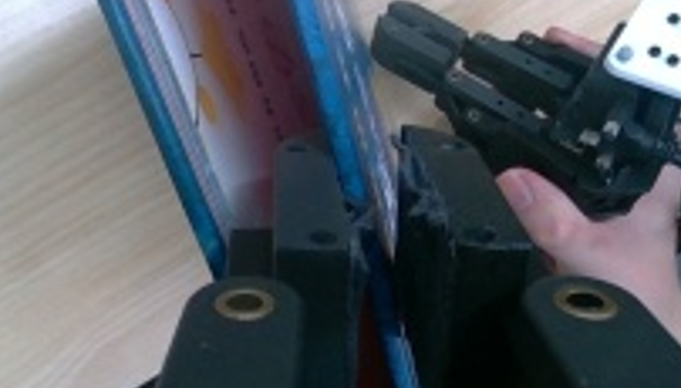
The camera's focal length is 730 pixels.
### Say how much deeper the spot at <38, 126> sits than the spot at <268, 352>.
roughly 23.4 centimeters

### Say the depth of the spot at <426, 8>.
roughly 39.8 centimeters

### What's the range from the camera to the spot at <35, 204>?
roughly 29.9 centimeters

